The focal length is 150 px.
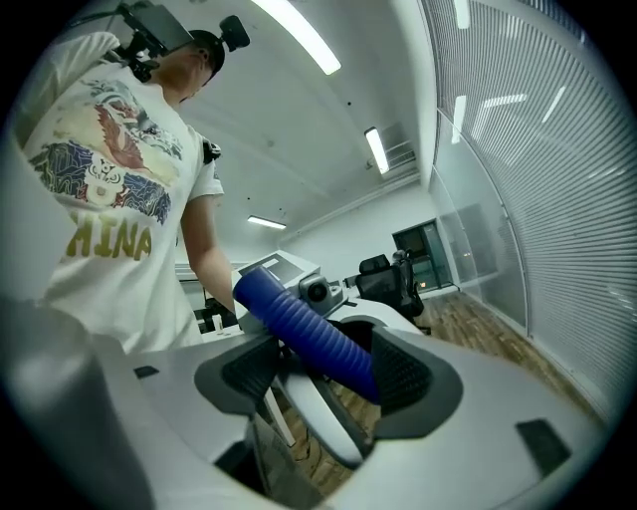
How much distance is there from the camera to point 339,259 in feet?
14.901

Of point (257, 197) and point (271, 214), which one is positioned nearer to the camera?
point (257, 197)

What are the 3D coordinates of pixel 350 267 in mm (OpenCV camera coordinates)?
(895, 395, 4372)

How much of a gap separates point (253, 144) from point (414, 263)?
465.0 cm

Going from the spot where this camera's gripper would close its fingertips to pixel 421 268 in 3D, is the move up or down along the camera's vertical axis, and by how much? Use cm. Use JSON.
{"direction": "down", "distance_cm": 33.5}

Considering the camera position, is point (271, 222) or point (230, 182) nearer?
point (230, 182)

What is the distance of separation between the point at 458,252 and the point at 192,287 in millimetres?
6539

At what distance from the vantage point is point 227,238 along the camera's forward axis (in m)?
4.183

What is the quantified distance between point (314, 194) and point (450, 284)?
4510 mm

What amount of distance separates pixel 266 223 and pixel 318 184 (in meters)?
1.725

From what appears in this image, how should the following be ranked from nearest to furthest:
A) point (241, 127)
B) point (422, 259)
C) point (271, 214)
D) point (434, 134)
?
point (434, 134) < point (241, 127) < point (422, 259) < point (271, 214)

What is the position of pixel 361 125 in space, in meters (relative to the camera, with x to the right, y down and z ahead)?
(0.804, -2.523, 2.342)

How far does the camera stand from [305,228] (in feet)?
16.244

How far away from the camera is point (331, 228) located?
4668mm

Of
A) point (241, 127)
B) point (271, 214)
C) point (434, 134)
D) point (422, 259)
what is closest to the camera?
point (434, 134)

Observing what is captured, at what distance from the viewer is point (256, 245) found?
4940 mm

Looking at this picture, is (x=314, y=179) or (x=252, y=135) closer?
(x=252, y=135)

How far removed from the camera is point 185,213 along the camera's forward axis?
293 mm

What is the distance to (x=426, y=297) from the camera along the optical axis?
10.896 ft

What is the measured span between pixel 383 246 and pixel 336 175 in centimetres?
227.1

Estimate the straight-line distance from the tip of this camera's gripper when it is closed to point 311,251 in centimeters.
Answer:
495.7

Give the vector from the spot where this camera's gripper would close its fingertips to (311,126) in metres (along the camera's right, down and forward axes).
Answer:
(-0.166, -2.365, 2.114)

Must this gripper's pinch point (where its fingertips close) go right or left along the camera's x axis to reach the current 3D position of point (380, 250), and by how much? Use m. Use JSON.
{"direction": "right", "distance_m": 1.662}

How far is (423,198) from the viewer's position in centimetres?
334.5

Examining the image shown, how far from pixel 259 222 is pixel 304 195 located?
146.4 centimetres

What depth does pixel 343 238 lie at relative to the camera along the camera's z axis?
4.481 meters

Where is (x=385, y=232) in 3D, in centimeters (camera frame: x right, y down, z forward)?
(177.9, -59.0, 389.1)
